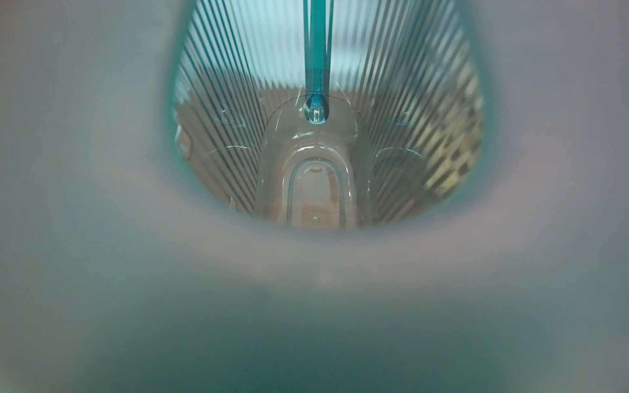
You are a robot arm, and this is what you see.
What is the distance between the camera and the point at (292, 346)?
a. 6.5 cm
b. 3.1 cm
a
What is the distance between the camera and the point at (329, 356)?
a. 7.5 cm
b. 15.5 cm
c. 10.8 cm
a
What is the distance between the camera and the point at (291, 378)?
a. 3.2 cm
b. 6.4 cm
b
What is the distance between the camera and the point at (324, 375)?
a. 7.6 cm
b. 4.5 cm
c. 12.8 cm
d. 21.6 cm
a
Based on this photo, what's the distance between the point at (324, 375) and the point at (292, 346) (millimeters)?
22 mm
